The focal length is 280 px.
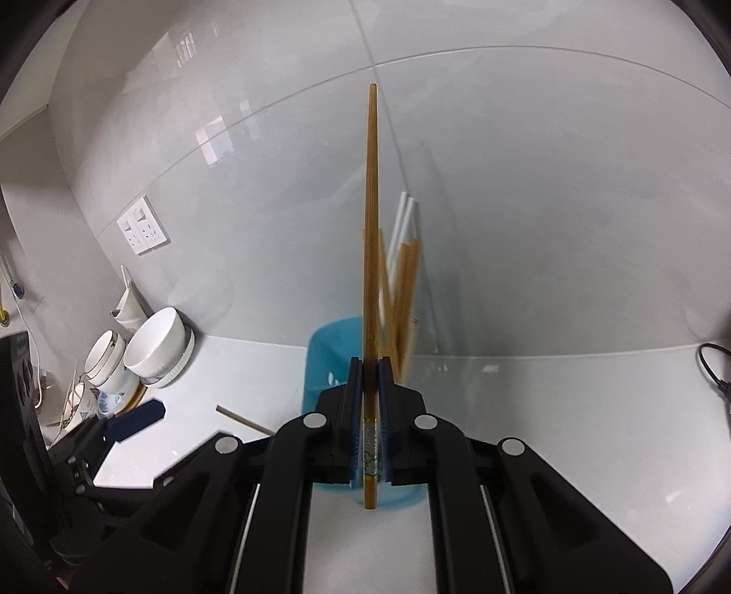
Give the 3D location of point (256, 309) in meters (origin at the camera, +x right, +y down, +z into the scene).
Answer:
(-0.174, 0.016, 0.399)

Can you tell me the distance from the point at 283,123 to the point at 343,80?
0.066 metres

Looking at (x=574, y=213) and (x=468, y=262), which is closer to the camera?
(x=574, y=213)

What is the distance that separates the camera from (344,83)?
165 millimetres

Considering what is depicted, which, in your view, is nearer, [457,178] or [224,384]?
[457,178]

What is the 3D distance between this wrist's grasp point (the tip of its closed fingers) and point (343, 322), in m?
0.138

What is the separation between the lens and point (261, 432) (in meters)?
0.326

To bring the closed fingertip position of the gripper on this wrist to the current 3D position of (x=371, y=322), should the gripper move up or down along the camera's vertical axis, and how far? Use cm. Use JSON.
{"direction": "up", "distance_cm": 2.6}

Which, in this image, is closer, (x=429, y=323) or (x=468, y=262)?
(x=468, y=262)

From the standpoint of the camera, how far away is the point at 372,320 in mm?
125

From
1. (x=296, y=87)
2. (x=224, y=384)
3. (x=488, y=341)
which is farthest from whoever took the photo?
(x=224, y=384)

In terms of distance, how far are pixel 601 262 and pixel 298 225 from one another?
30.0 cm

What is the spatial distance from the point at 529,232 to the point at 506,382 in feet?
0.590

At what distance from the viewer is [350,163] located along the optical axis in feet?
0.699

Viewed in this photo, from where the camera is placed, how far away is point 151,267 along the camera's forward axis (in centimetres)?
42.4

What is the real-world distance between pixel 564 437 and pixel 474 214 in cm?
24.8

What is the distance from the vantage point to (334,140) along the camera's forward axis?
0.201 meters

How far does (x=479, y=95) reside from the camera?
0.483ft

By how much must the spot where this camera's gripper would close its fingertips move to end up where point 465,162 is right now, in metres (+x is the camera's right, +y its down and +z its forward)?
(0.069, -0.139, 0.057)

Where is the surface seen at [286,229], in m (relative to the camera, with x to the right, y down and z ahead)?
(-0.089, -0.073, 0.279)

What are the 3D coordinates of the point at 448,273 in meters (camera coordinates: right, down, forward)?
(0.073, -0.024, 0.261)

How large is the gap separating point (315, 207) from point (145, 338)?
0.573 m

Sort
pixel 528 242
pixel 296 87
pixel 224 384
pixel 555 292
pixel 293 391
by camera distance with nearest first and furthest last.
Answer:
pixel 296 87
pixel 528 242
pixel 555 292
pixel 293 391
pixel 224 384

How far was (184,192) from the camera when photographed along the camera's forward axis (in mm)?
277

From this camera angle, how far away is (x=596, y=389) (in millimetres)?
240

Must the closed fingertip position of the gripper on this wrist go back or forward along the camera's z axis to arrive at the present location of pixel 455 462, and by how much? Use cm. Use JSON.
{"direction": "back", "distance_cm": 6.9}

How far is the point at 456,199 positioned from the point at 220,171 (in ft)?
0.785
